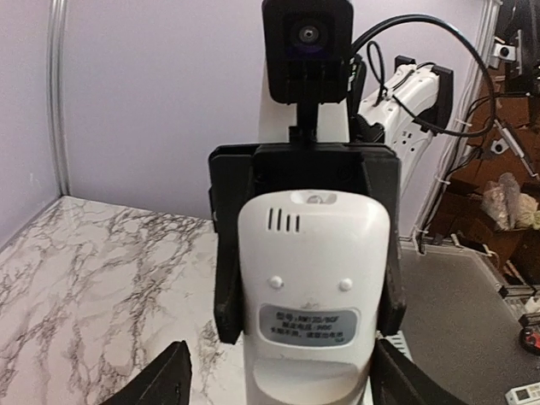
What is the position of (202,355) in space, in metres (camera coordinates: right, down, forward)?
(-0.098, 0.222, 0.371)

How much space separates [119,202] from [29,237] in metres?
0.272

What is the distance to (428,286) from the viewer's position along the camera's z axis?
0.579 meters

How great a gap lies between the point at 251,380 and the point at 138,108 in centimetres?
67.1

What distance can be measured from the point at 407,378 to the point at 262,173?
0.106m

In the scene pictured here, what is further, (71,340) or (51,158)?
(51,158)

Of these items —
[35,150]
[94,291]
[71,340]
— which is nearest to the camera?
[71,340]

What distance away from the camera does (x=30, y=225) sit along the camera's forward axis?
0.529 metres

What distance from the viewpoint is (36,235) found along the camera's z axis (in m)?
0.505

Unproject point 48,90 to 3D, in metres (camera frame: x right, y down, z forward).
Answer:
(-0.566, -0.288, 0.549)

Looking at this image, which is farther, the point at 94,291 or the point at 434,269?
the point at 434,269

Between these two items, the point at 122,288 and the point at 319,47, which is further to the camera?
the point at 122,288

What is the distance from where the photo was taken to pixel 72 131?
0.632 metres

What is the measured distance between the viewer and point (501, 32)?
452 millimetres

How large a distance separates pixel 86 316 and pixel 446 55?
2.869 feet

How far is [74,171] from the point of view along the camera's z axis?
2.245ft

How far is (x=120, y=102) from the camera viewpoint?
60.3cm

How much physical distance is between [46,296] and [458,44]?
0.981 m

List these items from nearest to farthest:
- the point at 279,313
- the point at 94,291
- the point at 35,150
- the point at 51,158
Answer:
the point at 279,313 < the point at 94,291 < the point at 35,150 < the point at 51,158

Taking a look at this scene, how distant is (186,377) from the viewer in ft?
0.290

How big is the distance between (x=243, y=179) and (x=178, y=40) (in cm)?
57.7

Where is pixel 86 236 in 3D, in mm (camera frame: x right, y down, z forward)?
(-404, 72, 546)

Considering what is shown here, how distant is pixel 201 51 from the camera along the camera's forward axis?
21.81 inches
